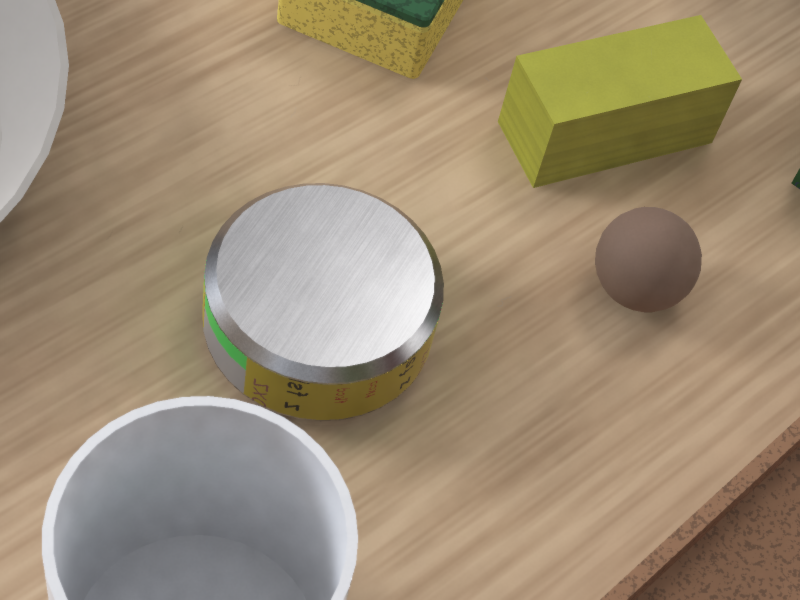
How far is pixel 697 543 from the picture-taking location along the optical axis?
0.546 metres

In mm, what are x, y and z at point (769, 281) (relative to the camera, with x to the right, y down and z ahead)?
(146, -7, 617)

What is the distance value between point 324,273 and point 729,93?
0.190 metres

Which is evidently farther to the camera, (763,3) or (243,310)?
(763,3)

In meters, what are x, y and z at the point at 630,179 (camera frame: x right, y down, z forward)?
(0.094, -0.049, 0.636)

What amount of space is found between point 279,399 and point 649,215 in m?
0.154

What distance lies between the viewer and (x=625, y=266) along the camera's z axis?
57.4 cm

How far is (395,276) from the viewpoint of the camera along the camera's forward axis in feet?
1.812

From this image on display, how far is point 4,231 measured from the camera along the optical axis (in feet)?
1.912

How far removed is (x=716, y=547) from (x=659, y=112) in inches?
6.89

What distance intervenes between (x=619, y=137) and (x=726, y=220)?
2.22 inches

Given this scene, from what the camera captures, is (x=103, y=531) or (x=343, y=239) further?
(x=343, y=239)

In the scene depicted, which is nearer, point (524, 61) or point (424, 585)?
point (424, 585)

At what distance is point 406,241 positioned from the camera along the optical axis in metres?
0.561

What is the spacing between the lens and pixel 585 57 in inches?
24.18

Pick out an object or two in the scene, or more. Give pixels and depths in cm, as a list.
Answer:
- ball (648, 259): 57.0 cm

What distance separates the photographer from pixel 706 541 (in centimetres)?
54.7

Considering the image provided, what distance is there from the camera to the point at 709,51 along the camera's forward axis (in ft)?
2.050
